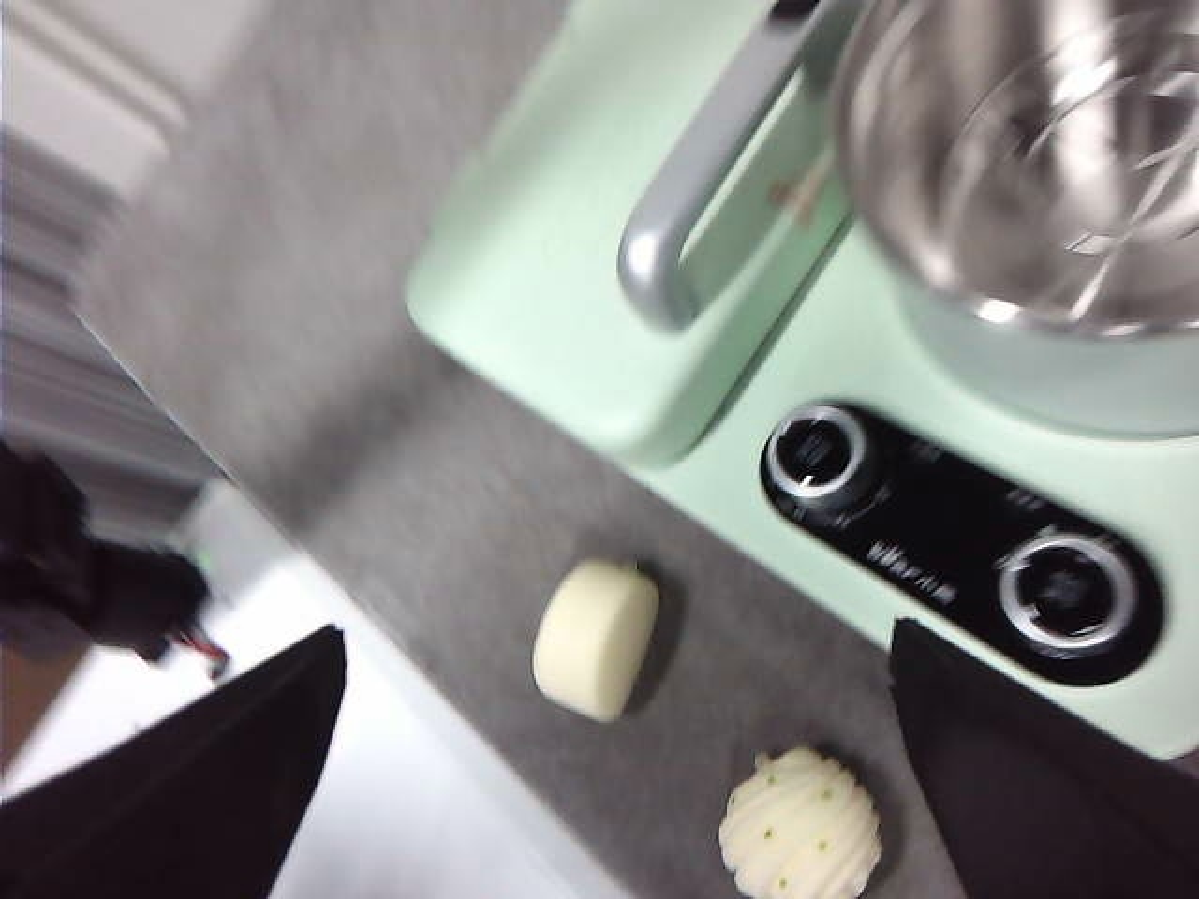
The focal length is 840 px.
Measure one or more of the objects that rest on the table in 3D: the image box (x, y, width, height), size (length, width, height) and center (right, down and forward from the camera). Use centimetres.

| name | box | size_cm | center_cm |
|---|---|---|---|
| cream cylindrical block | [532, 560, 127, 163] | [6.2, 3.5, 4.4] | [0.2, 8.2, 36.3] |

